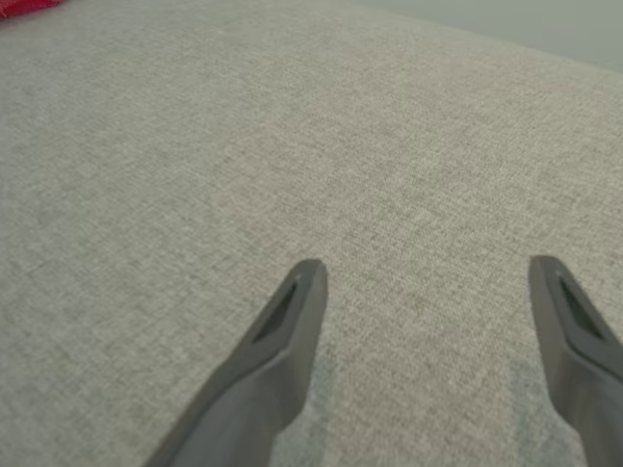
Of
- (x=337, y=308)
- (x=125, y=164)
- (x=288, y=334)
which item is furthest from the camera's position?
(x=125, y=164)

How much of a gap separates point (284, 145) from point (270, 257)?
6.1 cm

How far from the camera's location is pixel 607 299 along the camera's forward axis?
0.417 ft

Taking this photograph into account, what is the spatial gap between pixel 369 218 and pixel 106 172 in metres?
0.10

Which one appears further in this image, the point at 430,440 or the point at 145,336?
the point at 145,336

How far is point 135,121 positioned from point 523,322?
0.574 ft

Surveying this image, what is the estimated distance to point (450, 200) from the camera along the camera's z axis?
168 millimetres

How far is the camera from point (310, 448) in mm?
112

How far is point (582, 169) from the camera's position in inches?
6.76

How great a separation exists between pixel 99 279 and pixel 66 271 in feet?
0.04

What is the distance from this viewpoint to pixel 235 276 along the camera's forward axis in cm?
15.4

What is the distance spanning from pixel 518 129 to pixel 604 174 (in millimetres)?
40

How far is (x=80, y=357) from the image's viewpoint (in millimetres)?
140

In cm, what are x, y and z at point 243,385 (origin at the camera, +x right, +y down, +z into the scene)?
(-1.0, 2.3, 8.0)

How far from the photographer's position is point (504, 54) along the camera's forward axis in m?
0.25

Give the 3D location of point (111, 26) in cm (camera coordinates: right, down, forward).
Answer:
(-11.2, -11.8, 31.4)

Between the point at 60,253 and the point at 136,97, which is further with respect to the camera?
the point at 136,97

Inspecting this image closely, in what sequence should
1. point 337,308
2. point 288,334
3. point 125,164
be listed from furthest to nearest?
point 125,164, point 337,308, point 288,334

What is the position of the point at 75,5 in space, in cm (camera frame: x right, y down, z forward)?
(-14.6, -14.3, 34.7)

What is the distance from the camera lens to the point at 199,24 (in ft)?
1.01

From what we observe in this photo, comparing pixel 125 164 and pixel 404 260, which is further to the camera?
pixel 125 164

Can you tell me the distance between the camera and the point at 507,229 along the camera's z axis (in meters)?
0.15

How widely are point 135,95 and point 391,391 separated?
0.19 metres
